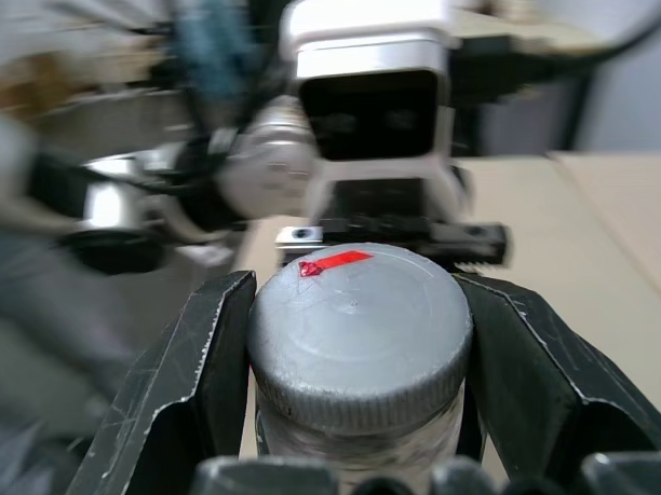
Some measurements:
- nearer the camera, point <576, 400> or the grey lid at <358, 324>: point <576, 400>
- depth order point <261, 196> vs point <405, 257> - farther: point <261, 196>
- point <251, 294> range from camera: 3.7 inches
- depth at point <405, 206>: 6.2 inches
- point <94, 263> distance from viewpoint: 11.0 inches
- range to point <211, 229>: 11.2 inches
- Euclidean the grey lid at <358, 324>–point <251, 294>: 1.0 inches
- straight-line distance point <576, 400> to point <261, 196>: 8.3 inches
